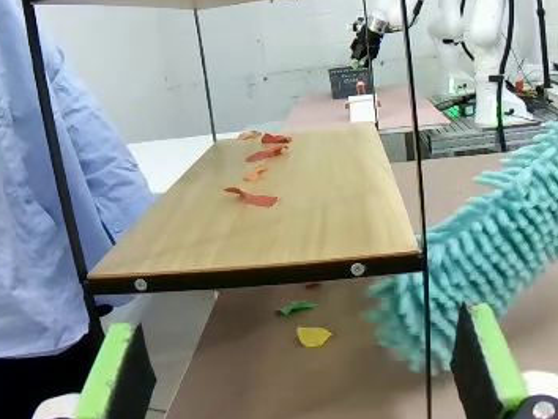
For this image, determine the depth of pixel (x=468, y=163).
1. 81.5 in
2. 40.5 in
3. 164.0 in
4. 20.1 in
2.
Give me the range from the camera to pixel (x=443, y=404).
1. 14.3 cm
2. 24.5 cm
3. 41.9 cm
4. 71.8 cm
3.
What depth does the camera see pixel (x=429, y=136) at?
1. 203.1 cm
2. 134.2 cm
1.
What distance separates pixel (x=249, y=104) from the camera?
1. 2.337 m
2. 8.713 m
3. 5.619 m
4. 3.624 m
4.
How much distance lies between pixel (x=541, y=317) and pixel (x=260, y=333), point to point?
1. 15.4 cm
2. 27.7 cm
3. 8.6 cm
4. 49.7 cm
2.
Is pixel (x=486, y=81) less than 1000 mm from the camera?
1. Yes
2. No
2.
